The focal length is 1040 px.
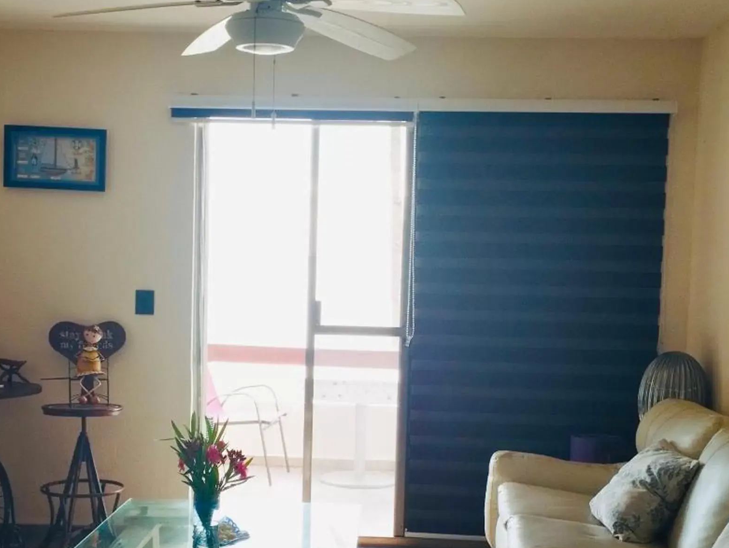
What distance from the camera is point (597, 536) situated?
354cm

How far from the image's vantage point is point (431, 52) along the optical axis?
498cm

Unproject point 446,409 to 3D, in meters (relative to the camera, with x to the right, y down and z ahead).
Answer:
(0.39, 0.65, 4.98)

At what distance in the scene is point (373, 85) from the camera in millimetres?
4988

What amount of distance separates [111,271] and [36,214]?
0.46 m

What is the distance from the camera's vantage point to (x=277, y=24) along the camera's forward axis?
10.2 feet

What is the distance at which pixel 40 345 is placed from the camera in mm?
5013

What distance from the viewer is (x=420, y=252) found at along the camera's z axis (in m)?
4.98

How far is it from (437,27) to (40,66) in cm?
189

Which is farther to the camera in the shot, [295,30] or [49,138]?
[49,138]

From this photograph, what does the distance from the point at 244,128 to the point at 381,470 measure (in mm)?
2602

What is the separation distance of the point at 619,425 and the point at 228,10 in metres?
2.59

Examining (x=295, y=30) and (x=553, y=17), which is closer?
(x=295, y=30)

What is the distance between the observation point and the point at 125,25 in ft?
16.0

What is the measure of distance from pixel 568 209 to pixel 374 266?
0.96 m

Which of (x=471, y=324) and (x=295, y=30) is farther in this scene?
(x=471, y=324)

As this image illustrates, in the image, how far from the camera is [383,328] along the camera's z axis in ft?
16.6

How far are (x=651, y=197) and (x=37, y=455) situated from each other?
3.20 metres

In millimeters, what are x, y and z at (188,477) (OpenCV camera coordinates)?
(-596, 689, 3465)

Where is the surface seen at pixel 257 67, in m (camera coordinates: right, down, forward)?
(-0.51, -0.97, 4.99)

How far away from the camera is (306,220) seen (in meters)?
5.11
